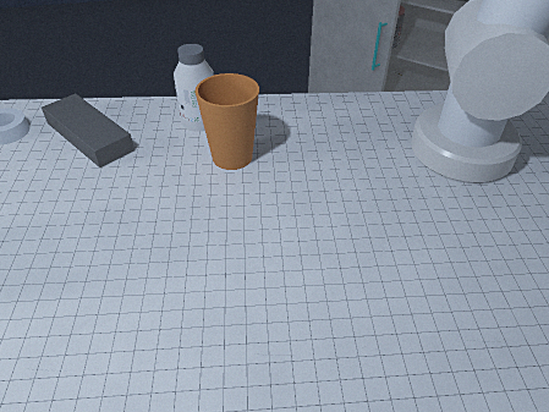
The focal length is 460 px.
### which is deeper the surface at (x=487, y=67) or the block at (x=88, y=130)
The block at (x=88, y=130).

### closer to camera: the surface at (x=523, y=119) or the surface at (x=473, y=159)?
The surface at (x=473, y=159).

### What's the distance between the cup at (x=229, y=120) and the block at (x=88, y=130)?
Roughly 0.190 metres.

